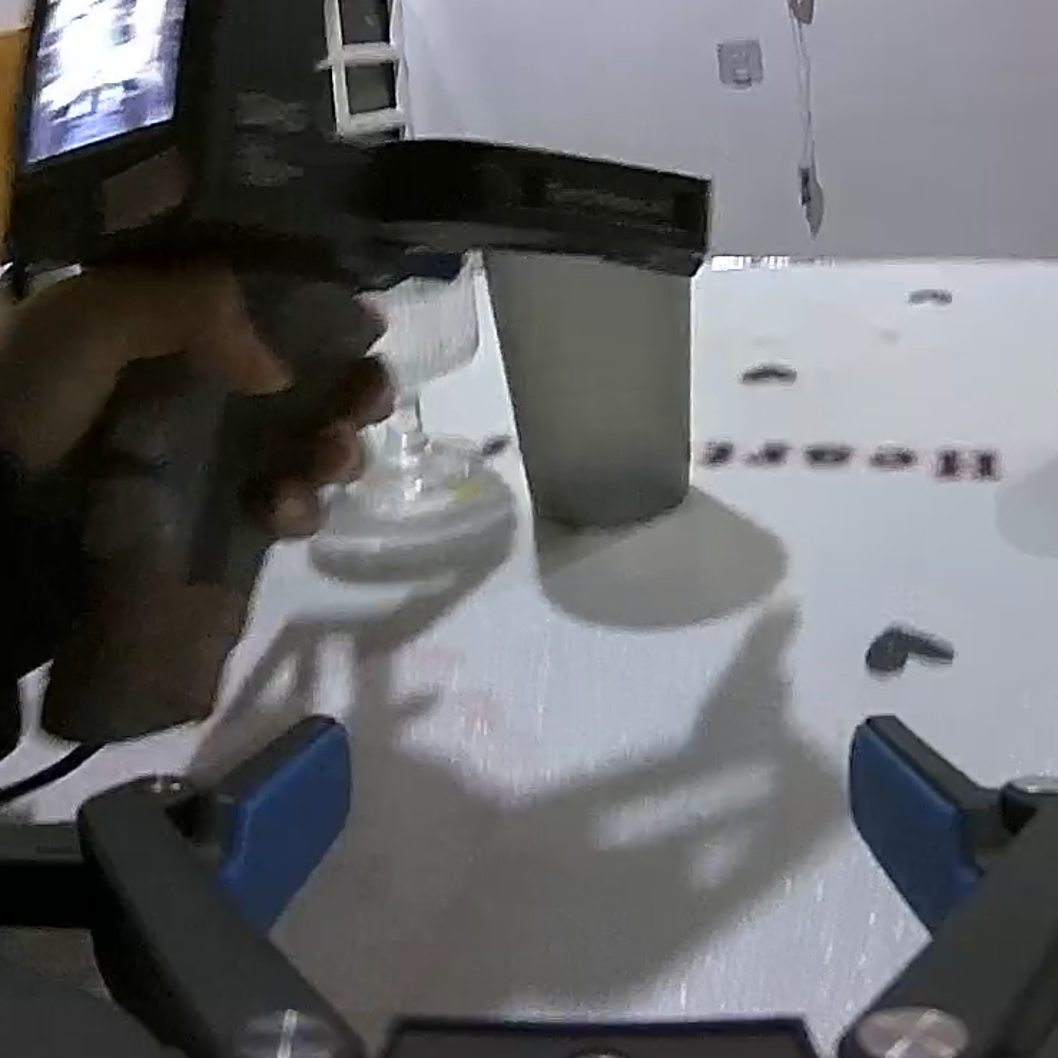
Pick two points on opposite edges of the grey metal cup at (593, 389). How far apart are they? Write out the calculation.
Actual size ~ 6.1 cm
Edges: (510, 389), (689, 389)
Size in the image = 689 - 510 = 179 px
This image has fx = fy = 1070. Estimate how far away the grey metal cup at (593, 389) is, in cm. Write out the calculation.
Depth = focal length * actual size / size in the image = 1070 * 6.1 / 179 = 36.5 cm
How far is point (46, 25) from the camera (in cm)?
21.7
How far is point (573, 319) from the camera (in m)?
0.341
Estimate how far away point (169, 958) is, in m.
0.063
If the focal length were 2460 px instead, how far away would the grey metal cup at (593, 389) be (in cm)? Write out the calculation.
Depth = focal length * actual size / size in the image = 2460 * 6.1 / 179 = 83.8 cm
